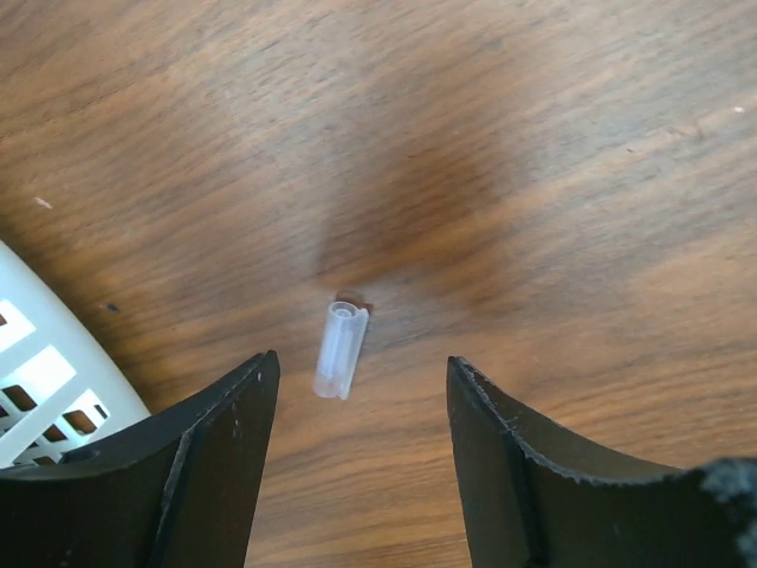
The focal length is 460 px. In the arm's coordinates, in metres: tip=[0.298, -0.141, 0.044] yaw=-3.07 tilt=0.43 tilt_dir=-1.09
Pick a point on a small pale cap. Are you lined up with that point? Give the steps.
Small pale cap: at (340, 349)
Going straight down, the gripper lands at: (378, 317)
Gap right in the image ≈ -0.014 m
Gap up in the image ≈ -0.014 m
Image right, in the arm's axes = (cos(yaw), sin(yaw)) = (cos(-3.07), sin(-3.07)) = (-0.997, -0.072)
Image up, in the arm's axes = (-sin(yaw), cos(yaw)) = (0.072, -0.997)
Move = gap right × image right + gap up × image up = -0.014 × (-0.997, -0.072) + (-0.014) × (0.072, -0.997) = (0.013, 0.015) m
New position = tip + move = (0.298, -0.141) + (0.013, 0.015) = (0.311, -0.126) m
Length of the move = √(0.013² + 0.015²) = 0.01985 m
Lined up (within 0.02 m)? 0.01985 < 0.02, so yes
